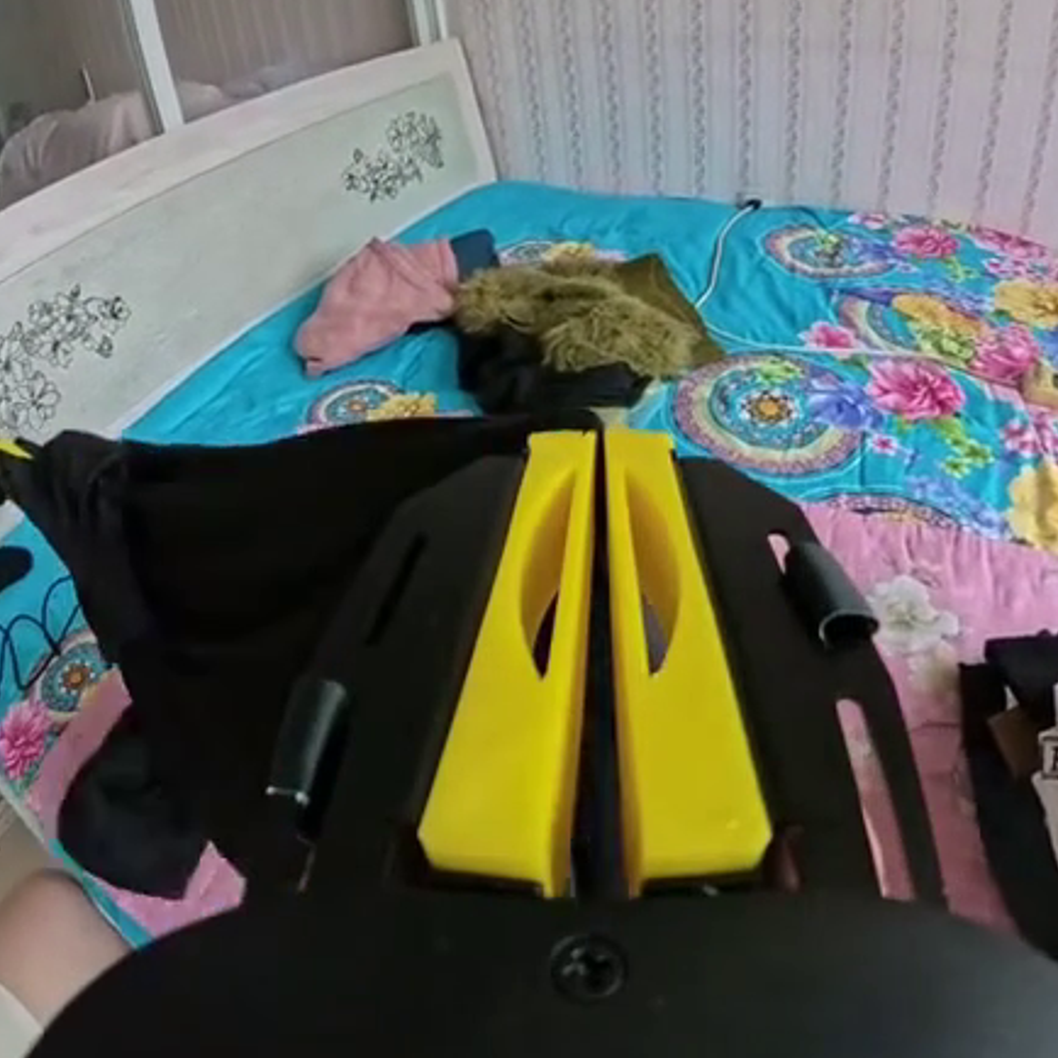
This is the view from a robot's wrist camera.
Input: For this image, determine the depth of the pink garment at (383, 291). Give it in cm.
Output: About 150.0 cm from the camera.
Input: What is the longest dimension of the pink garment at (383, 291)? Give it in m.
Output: I make the pink garment at (383, 291) about 0.418 m.
